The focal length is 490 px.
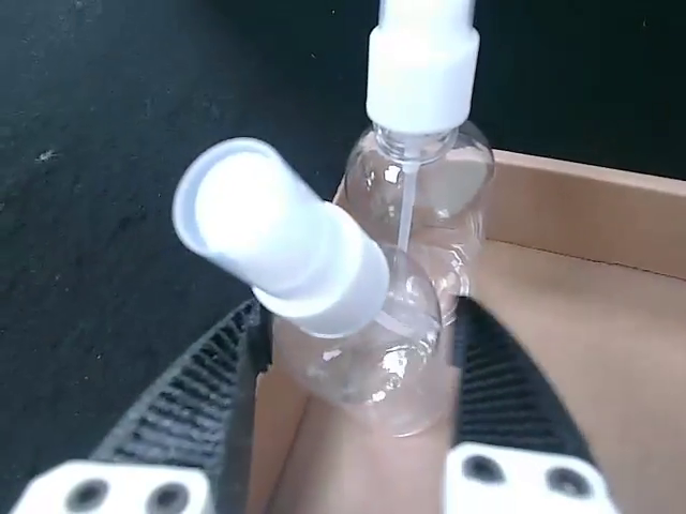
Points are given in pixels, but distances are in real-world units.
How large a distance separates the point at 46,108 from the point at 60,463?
0.21 m

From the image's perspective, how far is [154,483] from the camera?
0.08 meters

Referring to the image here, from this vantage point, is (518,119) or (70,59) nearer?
(518,119)

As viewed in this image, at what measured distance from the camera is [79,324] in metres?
0.23

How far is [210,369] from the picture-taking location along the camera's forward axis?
10.5cm

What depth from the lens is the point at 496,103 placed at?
9.54 inches

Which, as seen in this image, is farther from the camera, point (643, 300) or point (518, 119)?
point (518, 119)

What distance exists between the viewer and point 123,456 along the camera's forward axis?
8.4cm

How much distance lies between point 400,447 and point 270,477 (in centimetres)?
4.8

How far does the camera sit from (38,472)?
0.20m

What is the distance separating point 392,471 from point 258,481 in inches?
1.88

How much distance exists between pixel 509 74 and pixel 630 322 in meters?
0.14

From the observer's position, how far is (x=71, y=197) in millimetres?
266

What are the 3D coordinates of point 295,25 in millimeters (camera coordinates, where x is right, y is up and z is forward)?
(-25, 137, 294)

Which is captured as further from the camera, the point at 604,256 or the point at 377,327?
the point at 604,256

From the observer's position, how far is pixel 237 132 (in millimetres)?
264

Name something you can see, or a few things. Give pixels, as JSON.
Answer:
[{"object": "held bottle", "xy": [354, 320]}]

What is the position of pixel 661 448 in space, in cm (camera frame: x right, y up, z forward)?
(11.0, -6.6, 16.4)
